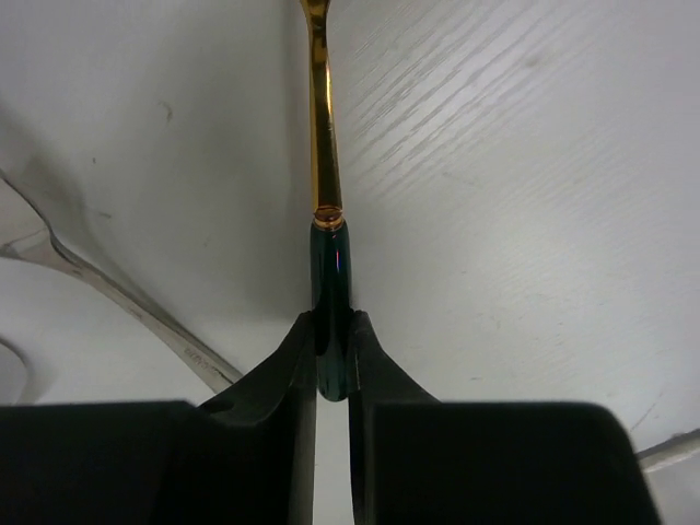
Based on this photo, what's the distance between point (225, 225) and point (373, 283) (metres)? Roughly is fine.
0.05

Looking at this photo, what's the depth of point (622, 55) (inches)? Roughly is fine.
4

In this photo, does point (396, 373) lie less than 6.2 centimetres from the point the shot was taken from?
No.

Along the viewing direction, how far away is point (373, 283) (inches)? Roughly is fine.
6

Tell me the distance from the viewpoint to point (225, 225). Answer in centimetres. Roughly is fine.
13

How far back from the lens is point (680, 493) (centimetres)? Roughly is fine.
34

